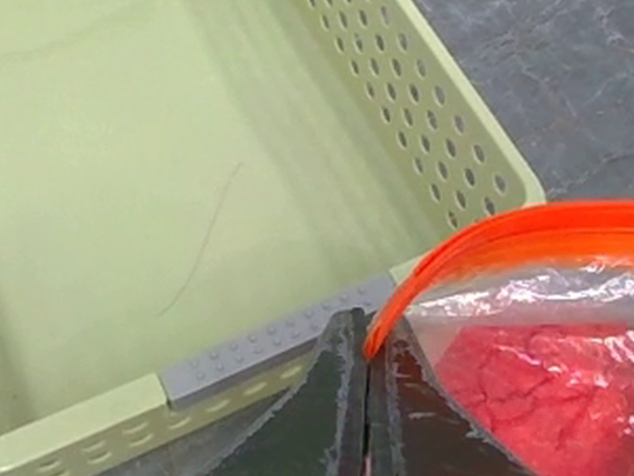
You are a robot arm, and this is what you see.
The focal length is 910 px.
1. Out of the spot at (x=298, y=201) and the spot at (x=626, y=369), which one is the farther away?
the spot at (x=298, y=201)
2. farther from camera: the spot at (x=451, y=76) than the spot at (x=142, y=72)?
no
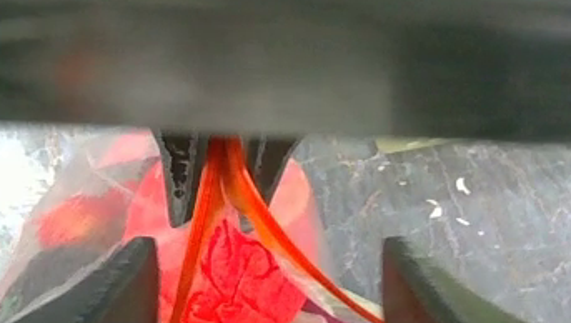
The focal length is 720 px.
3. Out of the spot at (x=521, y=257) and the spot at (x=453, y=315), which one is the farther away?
the spot at (x=521, y=257)
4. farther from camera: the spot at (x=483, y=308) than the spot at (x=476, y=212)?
no
